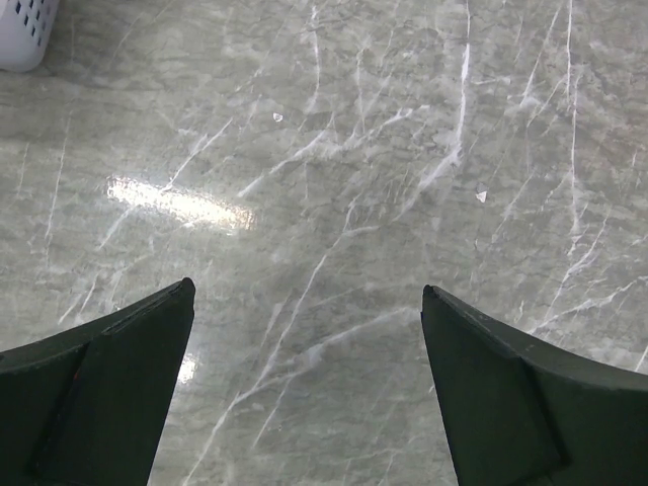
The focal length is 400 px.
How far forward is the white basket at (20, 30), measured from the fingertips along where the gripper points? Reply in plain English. Something like 15.0 cm.
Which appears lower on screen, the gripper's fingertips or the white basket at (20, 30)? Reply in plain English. The gripper's fingertips are lower in the image.
